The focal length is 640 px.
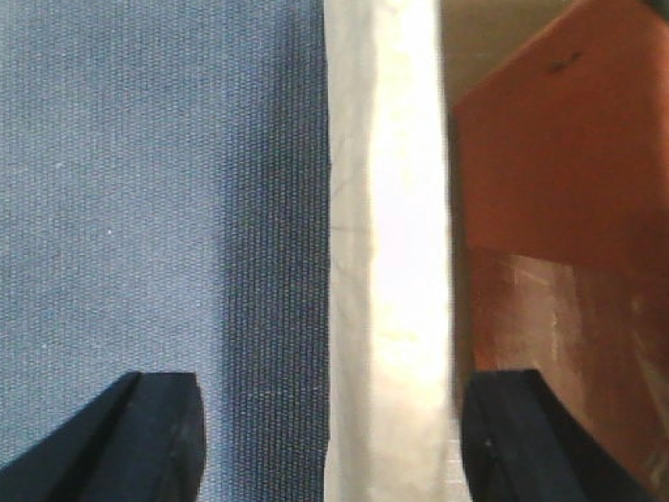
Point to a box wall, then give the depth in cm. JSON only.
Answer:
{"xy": [382, 272], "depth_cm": 7.9}

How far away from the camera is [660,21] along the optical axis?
99 mm

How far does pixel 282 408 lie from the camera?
248mm

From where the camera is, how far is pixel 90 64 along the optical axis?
0.809ft

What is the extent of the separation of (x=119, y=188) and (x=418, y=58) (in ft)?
0.642

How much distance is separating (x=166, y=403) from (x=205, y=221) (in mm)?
154

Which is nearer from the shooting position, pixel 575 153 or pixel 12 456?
pixel 575 153

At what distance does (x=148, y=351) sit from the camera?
25.1 centimetres

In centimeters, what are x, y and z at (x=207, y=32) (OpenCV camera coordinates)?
(-4.9, -8.4, 24.6)

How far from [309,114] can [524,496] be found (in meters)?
0.183

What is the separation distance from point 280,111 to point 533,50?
0.378ft

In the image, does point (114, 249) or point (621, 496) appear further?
point (114, 249)

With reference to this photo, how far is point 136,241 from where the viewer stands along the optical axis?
0.250 m

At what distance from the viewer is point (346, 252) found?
9.2cm

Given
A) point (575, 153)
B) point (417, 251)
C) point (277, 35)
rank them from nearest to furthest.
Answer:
point (417, 251)
point (575, 153)
point (277, 35)

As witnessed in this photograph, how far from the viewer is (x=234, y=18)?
0.246m

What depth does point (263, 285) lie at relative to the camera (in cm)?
24.7

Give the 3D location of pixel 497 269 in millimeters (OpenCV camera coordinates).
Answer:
(52, 6, 206)
